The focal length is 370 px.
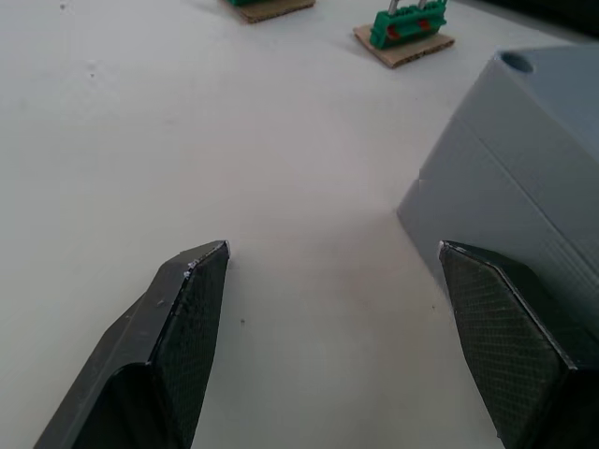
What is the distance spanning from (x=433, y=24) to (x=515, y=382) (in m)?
0.175

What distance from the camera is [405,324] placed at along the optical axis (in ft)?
0.332

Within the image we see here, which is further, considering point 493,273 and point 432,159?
point 432,159

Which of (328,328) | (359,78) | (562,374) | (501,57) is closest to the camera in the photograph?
(562,374)

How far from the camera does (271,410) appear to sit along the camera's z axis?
0.084 metres

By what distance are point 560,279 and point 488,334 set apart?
0.017 meters

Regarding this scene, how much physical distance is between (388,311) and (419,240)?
24mm

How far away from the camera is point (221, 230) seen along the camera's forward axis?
0.358ft

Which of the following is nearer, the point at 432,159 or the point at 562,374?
the point at 562,374

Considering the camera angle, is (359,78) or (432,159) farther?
(359,78)

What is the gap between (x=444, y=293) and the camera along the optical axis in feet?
0.355

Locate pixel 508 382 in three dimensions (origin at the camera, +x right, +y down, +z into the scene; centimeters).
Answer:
(3.8, 3.0, 6.7)

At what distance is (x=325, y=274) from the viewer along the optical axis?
0.107 metres

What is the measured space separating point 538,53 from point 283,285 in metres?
0.083

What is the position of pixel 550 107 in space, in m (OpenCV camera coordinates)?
(0.048, -0.022, 0.070)

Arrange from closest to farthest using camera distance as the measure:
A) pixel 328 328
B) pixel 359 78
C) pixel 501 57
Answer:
pixel 501 57 → pixel 328 328 → pixel 359 78

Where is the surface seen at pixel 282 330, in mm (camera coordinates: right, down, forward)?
(-5, 28, 95)

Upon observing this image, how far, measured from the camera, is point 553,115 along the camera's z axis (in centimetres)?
6.9

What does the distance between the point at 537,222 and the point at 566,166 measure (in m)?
0.012

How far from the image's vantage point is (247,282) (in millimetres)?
101

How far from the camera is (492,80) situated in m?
0.078

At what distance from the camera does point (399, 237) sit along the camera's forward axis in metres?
0.118
